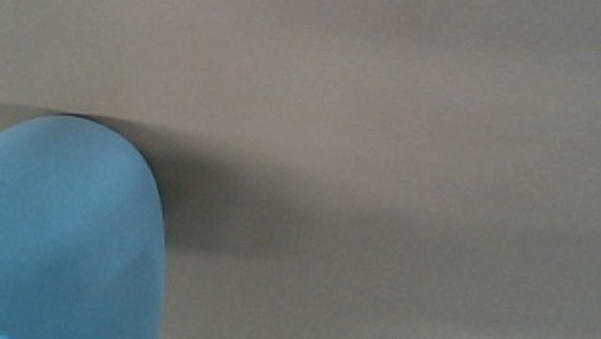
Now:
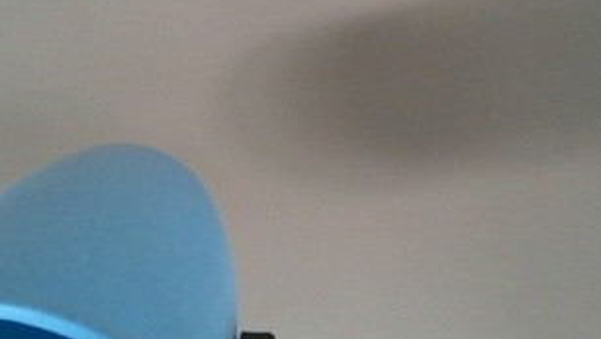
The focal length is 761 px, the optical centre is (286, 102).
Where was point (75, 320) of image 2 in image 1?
moved
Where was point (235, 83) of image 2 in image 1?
out of view
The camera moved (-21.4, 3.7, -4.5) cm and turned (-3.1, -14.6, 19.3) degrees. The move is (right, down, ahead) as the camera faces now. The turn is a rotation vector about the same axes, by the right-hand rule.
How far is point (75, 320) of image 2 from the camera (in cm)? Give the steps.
Same point in image 1: it moved, so can't triangulate
Estimated depth ≈ 11.4 cm
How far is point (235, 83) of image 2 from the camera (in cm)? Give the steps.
Same point in image 1: out of view, so can't triangulate
Estimated depth ≈ 31.1 cm
